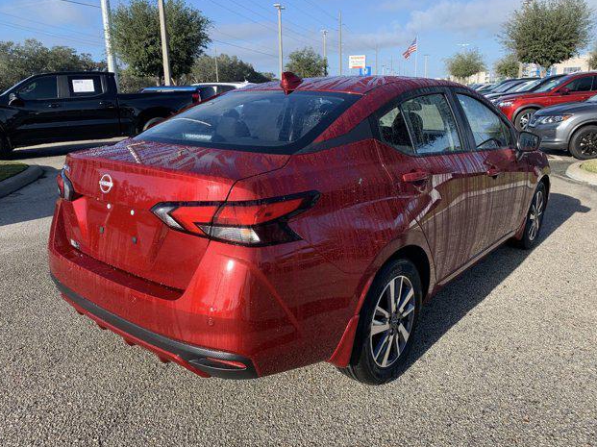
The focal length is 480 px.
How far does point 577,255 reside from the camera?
4729 mm

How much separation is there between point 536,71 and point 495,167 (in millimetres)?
40676

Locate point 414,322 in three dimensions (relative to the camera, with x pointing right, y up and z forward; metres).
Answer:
(0.68, -0.58, 2.82)

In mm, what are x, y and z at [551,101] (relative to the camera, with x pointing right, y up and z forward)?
(7555, 3648, 14441)

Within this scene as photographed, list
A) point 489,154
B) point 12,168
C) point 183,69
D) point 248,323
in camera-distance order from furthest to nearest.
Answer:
point 183,69, point 12,168, point 489,154, point 248,323

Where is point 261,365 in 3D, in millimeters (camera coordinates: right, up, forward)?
(-155, -589, 1998)

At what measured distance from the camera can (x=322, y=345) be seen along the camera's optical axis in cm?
217

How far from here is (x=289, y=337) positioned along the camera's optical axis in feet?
6.65

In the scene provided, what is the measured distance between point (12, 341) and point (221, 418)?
162cm

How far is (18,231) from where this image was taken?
18.2ft

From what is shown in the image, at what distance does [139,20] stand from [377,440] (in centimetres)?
2723

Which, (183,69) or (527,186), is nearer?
(527,186)

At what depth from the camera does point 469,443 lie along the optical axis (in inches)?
87.6

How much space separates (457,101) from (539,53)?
3078 cm

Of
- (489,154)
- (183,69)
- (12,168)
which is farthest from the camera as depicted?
(183,69)

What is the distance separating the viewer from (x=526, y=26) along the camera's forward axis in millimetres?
29197

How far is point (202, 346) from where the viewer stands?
1.96 meters

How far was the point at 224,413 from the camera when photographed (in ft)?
7.92

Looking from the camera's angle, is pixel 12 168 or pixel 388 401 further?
pixel 12 168

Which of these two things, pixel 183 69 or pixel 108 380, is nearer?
pixel 108 380

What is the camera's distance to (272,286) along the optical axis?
1.90 m

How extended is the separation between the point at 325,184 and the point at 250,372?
86 cm

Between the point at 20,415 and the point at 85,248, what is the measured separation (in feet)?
2.85
